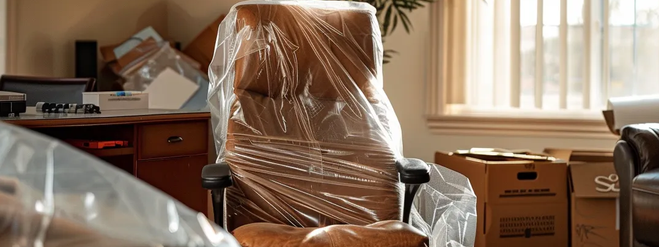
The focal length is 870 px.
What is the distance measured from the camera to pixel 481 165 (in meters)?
3.47

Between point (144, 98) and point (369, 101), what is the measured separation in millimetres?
908

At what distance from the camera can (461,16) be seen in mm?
4293

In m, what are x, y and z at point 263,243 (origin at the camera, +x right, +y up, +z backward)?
(-0.16, -0.28, -2.02)

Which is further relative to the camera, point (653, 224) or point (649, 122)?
point (649, 122)

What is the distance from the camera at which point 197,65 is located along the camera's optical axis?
4.41 m

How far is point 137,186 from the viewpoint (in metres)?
1.02

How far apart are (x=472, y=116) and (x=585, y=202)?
914mm

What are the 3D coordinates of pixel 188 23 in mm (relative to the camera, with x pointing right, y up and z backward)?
(-792, 562, -4861)

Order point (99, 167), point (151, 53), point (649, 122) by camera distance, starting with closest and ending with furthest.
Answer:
1. point (99, 167)
2. point (649, 122)
3. point (151, 53)

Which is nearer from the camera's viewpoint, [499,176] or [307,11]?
[307,11]

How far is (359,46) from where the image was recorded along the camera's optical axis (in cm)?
263

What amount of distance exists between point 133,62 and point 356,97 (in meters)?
1.94

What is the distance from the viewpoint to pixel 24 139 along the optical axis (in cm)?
99

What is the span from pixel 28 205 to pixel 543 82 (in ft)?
11.7

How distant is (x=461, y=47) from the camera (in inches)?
170

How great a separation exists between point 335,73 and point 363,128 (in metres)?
0.19

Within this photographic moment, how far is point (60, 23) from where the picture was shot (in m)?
4.22

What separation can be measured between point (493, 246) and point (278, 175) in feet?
4.30

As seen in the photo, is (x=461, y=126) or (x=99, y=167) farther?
(x=461, y=126)

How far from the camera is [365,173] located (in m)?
2.49

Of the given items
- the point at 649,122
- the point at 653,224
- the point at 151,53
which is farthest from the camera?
the point at 151,53

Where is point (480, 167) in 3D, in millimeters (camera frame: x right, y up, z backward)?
(598, -174, -3474)
